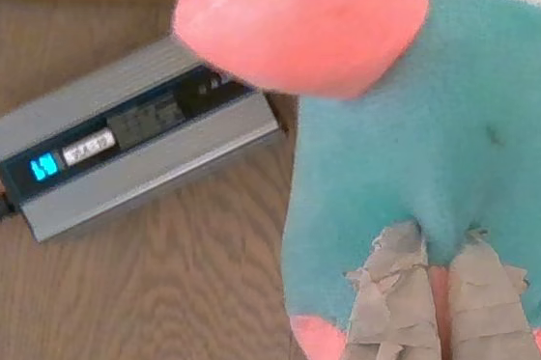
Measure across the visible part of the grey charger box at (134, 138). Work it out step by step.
Real size ~ 10.9 cm
Edges: (101, 67), (160, 193)
Size in the image = sqrt((160 - 101)**2 + (193 - 67)**2) = 139 px
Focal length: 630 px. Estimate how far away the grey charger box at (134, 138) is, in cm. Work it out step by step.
Distance from the camera = focal length * real size / size in the image = 630 * 10.9 / 139 = 49.4 cm
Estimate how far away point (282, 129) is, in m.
0.520
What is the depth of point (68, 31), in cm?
54.5
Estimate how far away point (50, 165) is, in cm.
50.2
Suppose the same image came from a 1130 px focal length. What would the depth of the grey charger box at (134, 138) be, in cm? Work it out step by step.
Distance from the camera = focal length * real size / size in the image = 1130 * 10.9 / 139 = 88.6 cm
